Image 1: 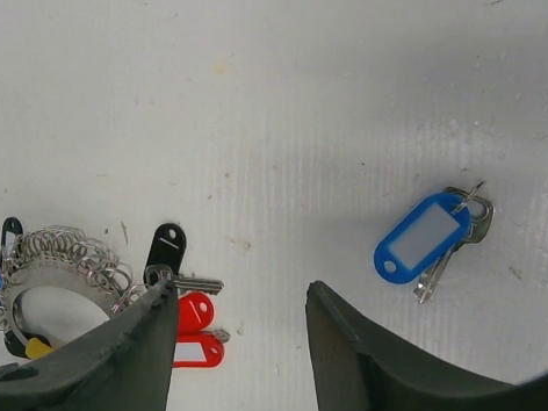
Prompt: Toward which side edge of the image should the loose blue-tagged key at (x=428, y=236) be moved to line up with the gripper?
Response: left

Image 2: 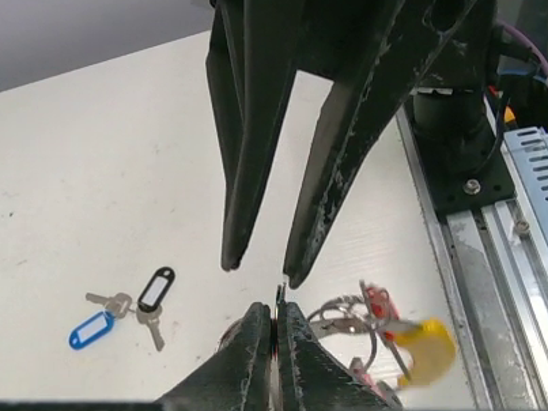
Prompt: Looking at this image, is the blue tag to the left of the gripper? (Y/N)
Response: Y

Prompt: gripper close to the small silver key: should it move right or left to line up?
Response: left

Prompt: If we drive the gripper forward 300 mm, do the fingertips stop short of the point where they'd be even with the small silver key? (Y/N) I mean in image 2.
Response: N

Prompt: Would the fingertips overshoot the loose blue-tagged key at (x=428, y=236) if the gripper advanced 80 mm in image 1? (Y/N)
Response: Y

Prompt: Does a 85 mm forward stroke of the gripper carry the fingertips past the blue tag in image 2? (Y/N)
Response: N

